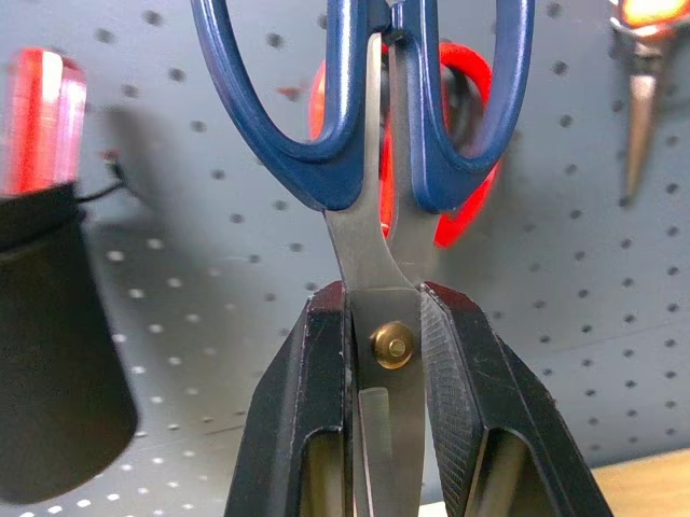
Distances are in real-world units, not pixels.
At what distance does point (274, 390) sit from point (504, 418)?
3.5cm

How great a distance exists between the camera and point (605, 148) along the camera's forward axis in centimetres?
21.9

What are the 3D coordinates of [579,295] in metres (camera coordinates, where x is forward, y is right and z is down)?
(0.258, 0.144, 0.022)

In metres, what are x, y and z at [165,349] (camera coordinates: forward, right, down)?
(0.277, -0.117, 0.059)

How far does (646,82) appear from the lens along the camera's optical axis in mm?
204

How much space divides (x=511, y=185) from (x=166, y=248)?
0.647 feet

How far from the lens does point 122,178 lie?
230 mm

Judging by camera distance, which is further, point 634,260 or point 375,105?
point 634,260

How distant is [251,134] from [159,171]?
0.579 feet

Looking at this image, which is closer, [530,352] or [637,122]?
[637,122]

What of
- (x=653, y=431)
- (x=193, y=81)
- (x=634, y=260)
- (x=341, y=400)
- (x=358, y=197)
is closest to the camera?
(x=341, y=400)

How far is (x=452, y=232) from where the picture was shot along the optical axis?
0.19m

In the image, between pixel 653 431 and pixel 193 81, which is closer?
pixel 193 81

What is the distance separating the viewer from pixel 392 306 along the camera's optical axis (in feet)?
0.31

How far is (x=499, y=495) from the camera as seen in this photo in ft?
0.21

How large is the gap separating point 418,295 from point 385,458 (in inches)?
1.58

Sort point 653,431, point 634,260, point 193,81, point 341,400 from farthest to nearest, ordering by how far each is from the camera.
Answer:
point 653,431 > point 634,260 > point 193,81 > point 341,400

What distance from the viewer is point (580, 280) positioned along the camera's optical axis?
0.25 metres

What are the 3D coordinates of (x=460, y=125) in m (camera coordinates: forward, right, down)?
(0.206, 0.057, -0.065)

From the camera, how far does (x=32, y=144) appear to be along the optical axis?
0.612 feet

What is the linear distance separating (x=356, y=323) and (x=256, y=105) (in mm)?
50

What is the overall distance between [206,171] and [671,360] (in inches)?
12.50

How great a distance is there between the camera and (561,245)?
0.24 m
